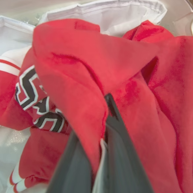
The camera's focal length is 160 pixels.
(1) Depth reading at the spot at (x=176, y=8)?
Solution: 19 centimetres.
(2) In terms of depth, which comes first from the camera: the spot at (x=38, y=0) or the spot at (x=149, y=20)?
Solution: The spot at (x=38, y=0).
(3) Now determine: the spot at (x=54, y=16) or the spot at (x=170, y=30), which is farther from the camera?
Solution: The spot at (x=170, y=30).
(4) Checking: how far is the spot at (x=106, y=6) from my camera right now?
Solution: 19 centimetres.
(5) distance camera the spot at (x=187, y=9)
Solution: 18 centimetres.
(6) How far is it from the spot at (x=38, y=0) over to the spot at (x=187, y=9)?
Solution: 17 centimetres.
